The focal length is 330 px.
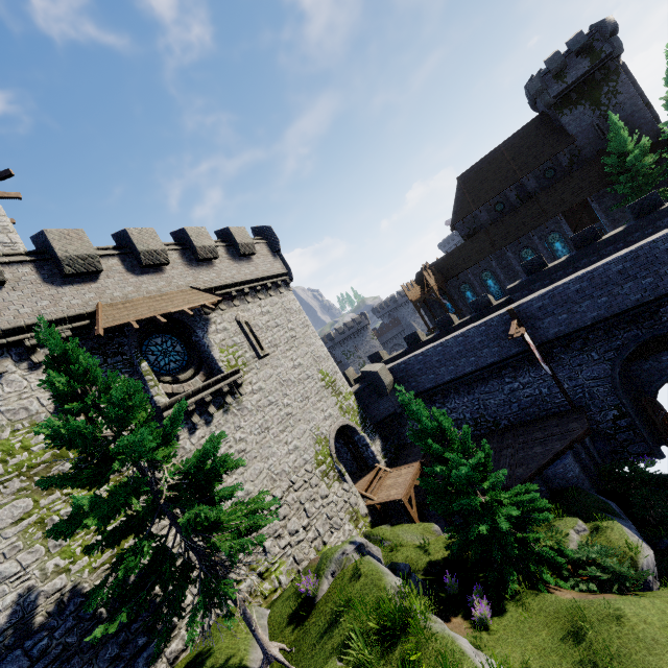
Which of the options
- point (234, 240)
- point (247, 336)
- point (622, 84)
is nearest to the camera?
point (247, 336)

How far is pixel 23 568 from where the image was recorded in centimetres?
895

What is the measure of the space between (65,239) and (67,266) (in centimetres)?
113

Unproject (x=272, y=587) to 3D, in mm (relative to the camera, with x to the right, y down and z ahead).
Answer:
(-2262, 9378, 12375)

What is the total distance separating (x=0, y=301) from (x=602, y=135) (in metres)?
51.1

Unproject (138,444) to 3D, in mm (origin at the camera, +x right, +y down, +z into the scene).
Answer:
(-4530, 2549, 7730)

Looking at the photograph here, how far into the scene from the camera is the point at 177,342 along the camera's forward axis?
16.0 metres

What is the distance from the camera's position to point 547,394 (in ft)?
66.2

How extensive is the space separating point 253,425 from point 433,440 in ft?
27.1

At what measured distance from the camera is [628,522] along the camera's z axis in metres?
13.2

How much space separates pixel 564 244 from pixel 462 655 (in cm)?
4231

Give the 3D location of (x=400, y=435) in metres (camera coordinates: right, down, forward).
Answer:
(4.66, 7.16, 23.48)

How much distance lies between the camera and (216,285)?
17.6m

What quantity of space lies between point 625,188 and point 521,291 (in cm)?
2015

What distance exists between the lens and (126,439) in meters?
7.49

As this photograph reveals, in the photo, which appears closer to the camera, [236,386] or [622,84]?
[236,386]

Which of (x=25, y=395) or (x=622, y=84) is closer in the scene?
(x=25, y=395)

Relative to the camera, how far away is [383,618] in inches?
310

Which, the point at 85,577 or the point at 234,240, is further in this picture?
the point at 234,240

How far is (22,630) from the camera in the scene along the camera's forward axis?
8.48 m

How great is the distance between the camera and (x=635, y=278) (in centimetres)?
1639

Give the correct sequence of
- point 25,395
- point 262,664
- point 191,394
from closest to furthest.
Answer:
1. point 262,664
2. point 25,395
3. point 191,394

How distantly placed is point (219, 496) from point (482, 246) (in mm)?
42982
